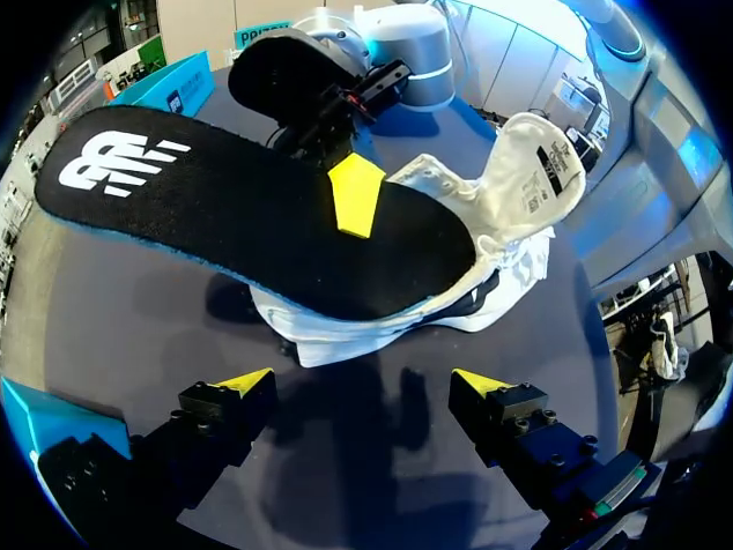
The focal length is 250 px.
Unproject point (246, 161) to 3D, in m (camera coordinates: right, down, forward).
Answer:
(-0.050, -0.048, 0.086)

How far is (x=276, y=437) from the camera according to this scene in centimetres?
15.8

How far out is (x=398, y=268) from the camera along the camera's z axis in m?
0.128

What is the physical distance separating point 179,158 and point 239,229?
41mm

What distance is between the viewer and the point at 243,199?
0.083 m

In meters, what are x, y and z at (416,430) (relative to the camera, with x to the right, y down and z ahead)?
(0.042, 0.130, 0.172)

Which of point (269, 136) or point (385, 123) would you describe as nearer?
point (269, 136)

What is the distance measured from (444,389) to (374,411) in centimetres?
6.4

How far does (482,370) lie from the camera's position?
198 millimetres

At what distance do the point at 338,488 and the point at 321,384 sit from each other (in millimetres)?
96

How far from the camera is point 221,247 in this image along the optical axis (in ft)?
0.246

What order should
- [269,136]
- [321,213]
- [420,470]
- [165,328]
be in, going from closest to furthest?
[321,213] < [420,470] < [165,328] < [269,136]

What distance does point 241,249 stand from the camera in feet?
0.262

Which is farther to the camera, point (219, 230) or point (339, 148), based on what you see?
point (339, 148)

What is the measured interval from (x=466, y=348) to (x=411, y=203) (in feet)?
0.476

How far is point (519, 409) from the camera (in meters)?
0.062

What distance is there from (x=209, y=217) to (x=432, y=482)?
0.244 m

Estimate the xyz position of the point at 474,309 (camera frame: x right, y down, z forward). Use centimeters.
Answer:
(8.5, 2.7, 17.8)

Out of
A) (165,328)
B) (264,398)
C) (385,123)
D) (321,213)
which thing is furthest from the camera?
(385,123)

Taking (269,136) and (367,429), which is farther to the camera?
(269,136)

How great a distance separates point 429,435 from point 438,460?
0.092ft

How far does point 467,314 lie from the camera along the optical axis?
186 millimetres

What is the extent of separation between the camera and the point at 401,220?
0.439 feet
